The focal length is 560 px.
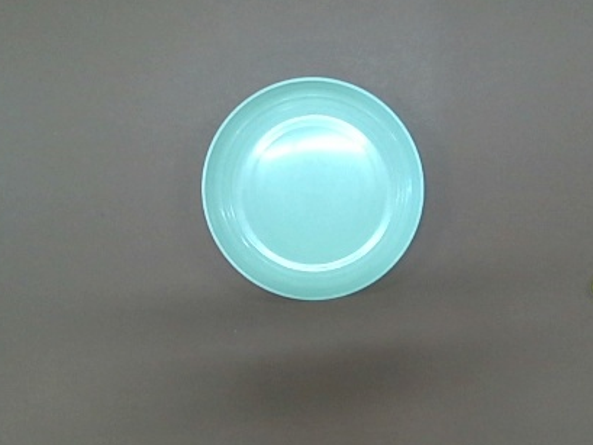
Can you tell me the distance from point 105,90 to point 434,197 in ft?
1.05

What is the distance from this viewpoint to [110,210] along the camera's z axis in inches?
21.25

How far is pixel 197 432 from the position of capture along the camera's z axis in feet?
1.81

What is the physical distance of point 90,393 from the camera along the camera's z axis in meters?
0.56

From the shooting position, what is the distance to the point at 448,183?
0.52 meters

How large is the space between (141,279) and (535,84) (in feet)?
1.35

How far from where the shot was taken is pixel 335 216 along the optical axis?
0.52 metres

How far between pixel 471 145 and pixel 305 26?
18.7cm

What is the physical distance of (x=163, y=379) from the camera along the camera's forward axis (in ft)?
1.80

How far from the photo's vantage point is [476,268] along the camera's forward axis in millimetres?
525

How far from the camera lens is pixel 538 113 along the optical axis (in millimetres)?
512

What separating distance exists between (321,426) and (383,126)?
29.5 centimetres

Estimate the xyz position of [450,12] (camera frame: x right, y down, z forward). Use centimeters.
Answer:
(14.0, -19.0, 50.9)

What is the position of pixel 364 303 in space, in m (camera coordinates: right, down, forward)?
(0.066, 0.078, 0.533)
